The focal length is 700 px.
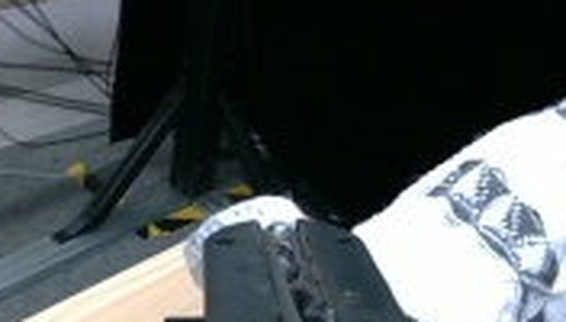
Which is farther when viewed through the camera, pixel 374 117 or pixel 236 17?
pixel 236 17

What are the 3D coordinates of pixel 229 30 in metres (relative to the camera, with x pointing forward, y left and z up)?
(1.426, 0.110, 0.259)

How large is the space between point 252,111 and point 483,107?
1.794ft

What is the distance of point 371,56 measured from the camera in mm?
1253

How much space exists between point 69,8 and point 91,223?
111.6cm

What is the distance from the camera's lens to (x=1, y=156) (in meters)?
1.671

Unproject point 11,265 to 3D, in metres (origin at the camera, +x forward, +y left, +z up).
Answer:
(1.369, 0.555, -0.212)

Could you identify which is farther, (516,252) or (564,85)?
(564,85)

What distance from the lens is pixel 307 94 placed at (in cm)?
139.6

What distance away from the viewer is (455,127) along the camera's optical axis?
1177 mm

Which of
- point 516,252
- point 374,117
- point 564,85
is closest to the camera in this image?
point 516,252

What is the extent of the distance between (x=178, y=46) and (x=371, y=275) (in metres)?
1.425

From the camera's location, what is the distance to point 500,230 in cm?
15.3

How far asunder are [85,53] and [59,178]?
0.604 m

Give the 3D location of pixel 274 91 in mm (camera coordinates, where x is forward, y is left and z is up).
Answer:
(1456, 20, 139)

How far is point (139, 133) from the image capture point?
1.505 m

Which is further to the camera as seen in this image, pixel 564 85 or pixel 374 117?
pixel 374 117

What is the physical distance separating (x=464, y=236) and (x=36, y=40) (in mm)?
2215

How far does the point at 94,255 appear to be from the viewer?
4.818 feet

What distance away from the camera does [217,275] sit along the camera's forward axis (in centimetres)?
9.3

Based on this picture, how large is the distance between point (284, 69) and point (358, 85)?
18.4 centimetres

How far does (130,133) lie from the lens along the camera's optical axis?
158.8cm

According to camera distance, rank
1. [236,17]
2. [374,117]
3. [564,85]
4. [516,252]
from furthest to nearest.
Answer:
[236,17]
[374,117]
[564,85]
[516,252]
